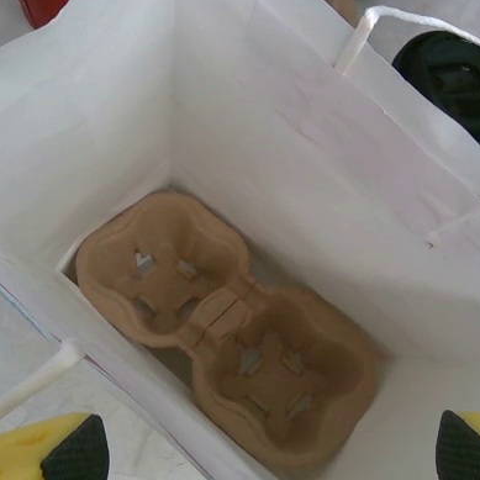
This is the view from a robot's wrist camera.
Someone ordered these by distance from the lens, farthest first: the white twine handle at (342, 64), then the brown moulded-pulp two-socket carrier at (284, 369). Is that wrong or correct?
Answer:
Wrong.
Which way should the camera pan to bring the white twine handle at (342, 64) to the middle of the frame: left or right?
Answer:
Right.
If a grasp were aimed at the exact centre of this view, on which side of the gripper would the white twine handle at (342, 64) be, left or right?
Answer:
Right.
